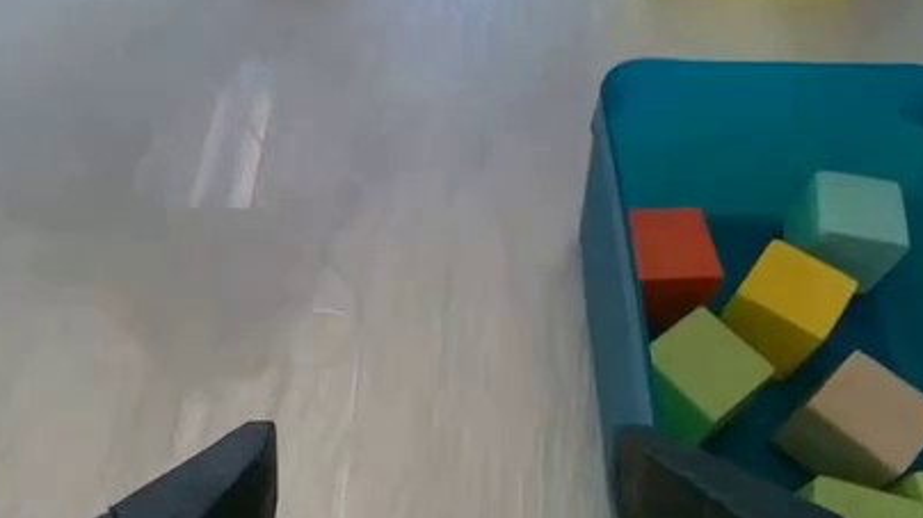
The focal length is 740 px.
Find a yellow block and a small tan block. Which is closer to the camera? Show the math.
Yellow block: at (789, 304), depth ≈ 23.5 cm
Small tan block: at (855, 436), depth ≈ 21.3 cm
Compare the depths: 21.3 < 23.5
Closer to the camera: small tan block
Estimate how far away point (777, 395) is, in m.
0.26
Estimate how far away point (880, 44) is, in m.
0.36
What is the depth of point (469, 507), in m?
0.24
